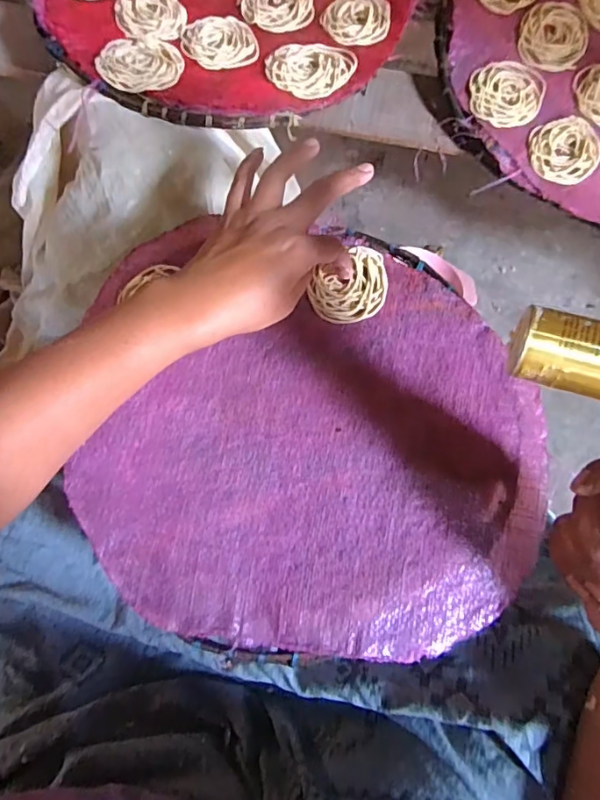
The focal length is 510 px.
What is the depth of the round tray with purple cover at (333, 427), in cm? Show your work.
Edge pixels: (142, 618), (531, 384)
Real span: about 34.5 cm
Span in pixels = sqrt((531 - 142)^2 + (618 - 384)^2) = 454 px
Distance = focal length * real span / span in pixels = 510 * 34.5 / 454 = 38.8 cm
